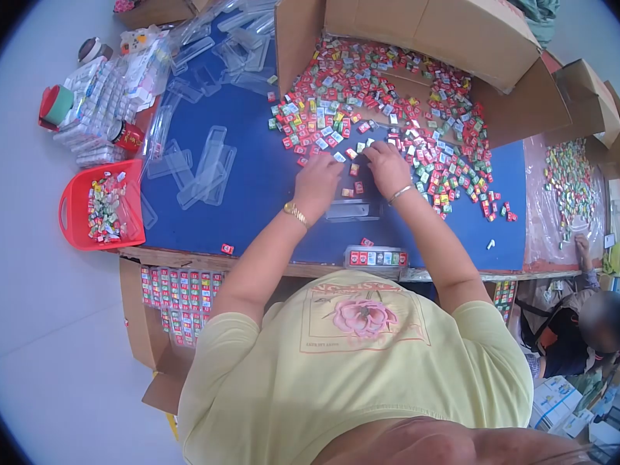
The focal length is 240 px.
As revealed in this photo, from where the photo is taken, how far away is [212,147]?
49.8 cm

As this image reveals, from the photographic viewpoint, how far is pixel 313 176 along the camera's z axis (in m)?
0.43

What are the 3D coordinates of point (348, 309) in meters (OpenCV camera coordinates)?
(0.047, 0.095, 0.282)

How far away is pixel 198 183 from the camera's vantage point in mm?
495

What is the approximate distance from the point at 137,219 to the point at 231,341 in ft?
1.49

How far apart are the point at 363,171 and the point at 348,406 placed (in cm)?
45.5

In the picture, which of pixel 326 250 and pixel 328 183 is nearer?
pixel 328 183

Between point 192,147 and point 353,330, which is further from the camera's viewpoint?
point 192,147

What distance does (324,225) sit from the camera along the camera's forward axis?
20.37 inches

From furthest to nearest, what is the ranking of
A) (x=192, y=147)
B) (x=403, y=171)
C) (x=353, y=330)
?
(x=192, y=147)
(x=403, y=171)
(x=353, y=330)

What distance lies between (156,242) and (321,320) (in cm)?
47.4

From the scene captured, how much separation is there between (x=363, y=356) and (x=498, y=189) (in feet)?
2.01

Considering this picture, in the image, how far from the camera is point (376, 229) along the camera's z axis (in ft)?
1.73

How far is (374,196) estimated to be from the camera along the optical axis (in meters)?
0.52

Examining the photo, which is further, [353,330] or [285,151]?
[285,151]

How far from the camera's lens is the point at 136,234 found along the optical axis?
0.50 m

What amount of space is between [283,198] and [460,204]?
0.43 m

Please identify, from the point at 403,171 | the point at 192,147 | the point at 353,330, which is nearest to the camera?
the point at 353,330

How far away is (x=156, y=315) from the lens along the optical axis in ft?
2.34

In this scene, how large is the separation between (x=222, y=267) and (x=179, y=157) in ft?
0.94

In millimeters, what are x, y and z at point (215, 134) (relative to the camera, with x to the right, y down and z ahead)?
(-220, -227, 490)

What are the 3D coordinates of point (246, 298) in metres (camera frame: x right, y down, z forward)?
(-0.095, 0.098, 0.339)

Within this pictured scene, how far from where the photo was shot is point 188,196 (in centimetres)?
49.9
